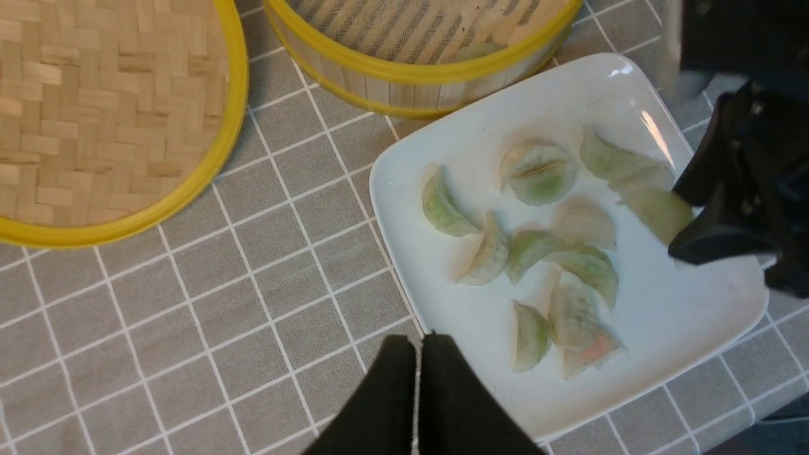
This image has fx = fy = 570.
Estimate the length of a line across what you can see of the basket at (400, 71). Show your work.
Physical size: about 19.3 cm
Edge pixels: (294, 59), (548, 59)
Size in pixels = 548 - 294 = 254 px
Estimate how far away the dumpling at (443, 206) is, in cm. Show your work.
Physical size: about 4.7 cm
Edge pixels: (428, 180), (460, 236)
Size in pixels = sqrt((460 - 428)^2 + (236 - 180)^2) = 64 px
Depth = focal length * physical size / size in pixels = 570 * 4.7 / 64 = 41.9 cm
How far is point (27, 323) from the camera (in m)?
0.407
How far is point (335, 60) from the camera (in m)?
0.387
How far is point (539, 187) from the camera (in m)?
0.416
